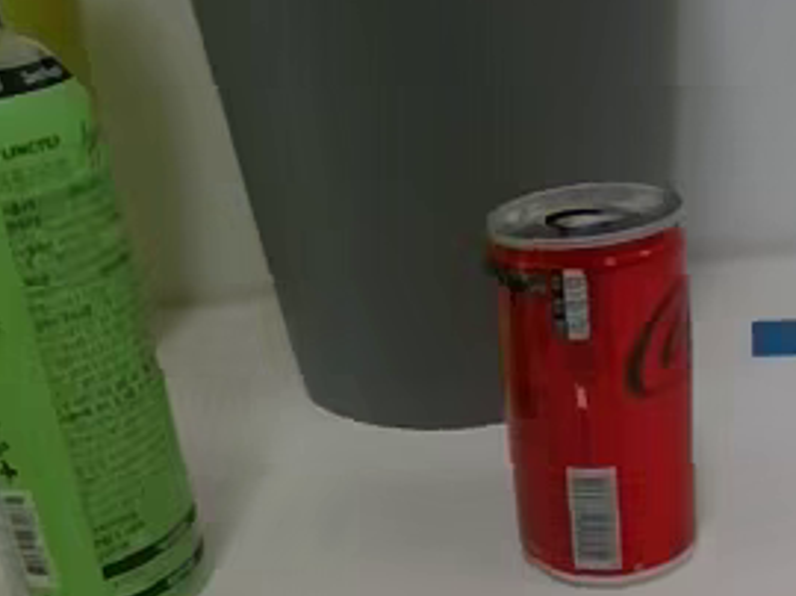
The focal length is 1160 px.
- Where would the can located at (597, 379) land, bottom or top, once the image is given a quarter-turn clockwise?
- bottom
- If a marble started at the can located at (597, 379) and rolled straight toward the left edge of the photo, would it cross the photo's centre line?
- yes
